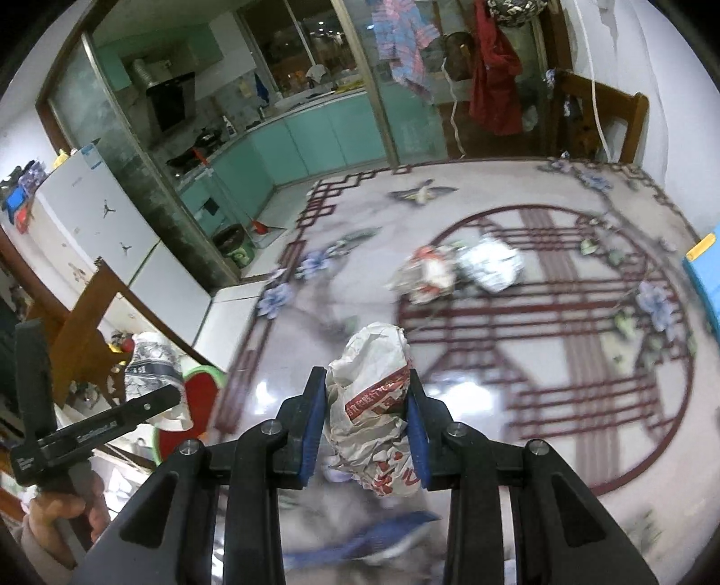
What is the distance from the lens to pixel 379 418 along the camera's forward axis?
0.096 metres

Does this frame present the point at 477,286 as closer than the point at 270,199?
Yes

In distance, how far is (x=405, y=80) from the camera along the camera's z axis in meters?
0.722

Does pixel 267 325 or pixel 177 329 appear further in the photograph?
pixel 177 329

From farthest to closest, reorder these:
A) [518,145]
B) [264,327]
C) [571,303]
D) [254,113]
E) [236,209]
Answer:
[254,113]
[236,209]
[518,145]
[264,327]
[571,303]

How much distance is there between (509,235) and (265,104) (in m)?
3.183

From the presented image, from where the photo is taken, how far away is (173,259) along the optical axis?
1.506 metres

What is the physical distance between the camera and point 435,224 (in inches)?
16.68

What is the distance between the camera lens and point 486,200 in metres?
0.429

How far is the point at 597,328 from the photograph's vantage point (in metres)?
0.235

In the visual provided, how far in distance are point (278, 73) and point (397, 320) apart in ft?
10.495

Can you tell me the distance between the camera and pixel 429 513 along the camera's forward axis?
0.625 ft

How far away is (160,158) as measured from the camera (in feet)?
5.651

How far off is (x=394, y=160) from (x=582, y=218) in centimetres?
86.6

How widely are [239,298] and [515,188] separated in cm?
171.8

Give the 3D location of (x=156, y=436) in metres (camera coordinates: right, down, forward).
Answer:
(-0.430, 0.278, 0.418)

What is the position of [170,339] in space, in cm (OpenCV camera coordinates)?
(-49.4, 9.1, 59.3)
